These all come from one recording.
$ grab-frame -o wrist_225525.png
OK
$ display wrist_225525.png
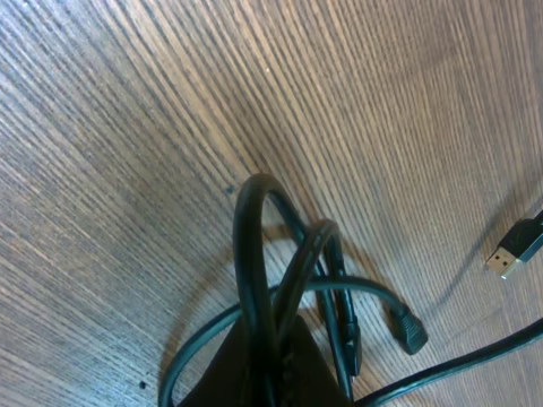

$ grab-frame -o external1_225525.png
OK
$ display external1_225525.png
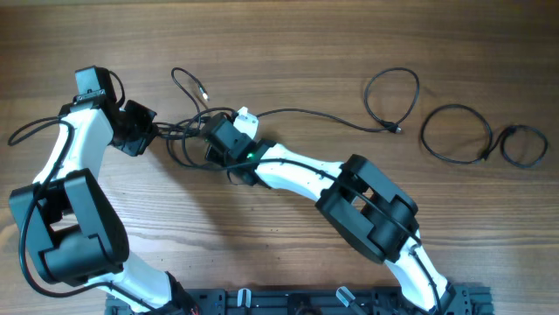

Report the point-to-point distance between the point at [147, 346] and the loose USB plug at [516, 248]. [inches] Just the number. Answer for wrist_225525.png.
7.4
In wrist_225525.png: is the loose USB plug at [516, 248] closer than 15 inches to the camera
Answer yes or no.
Yes.
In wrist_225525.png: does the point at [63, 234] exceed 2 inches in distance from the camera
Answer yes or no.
Yes.
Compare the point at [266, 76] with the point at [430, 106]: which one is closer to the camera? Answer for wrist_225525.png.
point at [266, 76]
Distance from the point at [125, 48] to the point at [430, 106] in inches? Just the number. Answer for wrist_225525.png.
4.4
